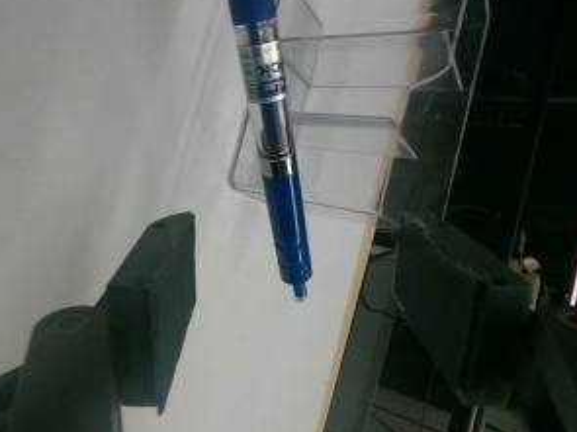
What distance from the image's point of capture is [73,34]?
141 mm

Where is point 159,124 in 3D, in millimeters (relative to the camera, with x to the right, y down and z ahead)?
(-56, -40, 182)

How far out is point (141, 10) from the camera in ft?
0.536

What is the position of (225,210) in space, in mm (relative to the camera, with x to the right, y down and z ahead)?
(-35, -3, 234)

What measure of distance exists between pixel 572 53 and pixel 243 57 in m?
1.625

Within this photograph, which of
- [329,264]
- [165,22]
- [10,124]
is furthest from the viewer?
[329,264]

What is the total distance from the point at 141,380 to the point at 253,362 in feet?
0.772

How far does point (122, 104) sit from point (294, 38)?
10.6cm

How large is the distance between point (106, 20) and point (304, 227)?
10.5cm

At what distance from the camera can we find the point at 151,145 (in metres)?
0.180

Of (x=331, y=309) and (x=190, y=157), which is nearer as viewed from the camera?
(x=190, y=157)

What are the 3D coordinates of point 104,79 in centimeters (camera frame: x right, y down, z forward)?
(-6.9, -5.2, 15.5)

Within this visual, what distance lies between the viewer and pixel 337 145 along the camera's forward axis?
200mm

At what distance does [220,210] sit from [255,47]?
0.433 feet

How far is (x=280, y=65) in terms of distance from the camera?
11.2cm

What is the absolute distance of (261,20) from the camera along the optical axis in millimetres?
103

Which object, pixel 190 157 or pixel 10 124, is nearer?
pixel 10 124

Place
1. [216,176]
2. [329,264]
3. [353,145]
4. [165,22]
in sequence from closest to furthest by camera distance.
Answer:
[165,22], [353,145], [216,176], [329,264]

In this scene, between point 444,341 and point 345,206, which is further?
point 345,206

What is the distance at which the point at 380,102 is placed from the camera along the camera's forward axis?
195 mm

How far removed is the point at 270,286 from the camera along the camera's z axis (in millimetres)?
293

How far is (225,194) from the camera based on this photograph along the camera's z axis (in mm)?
231

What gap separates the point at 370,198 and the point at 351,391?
1.529 metres
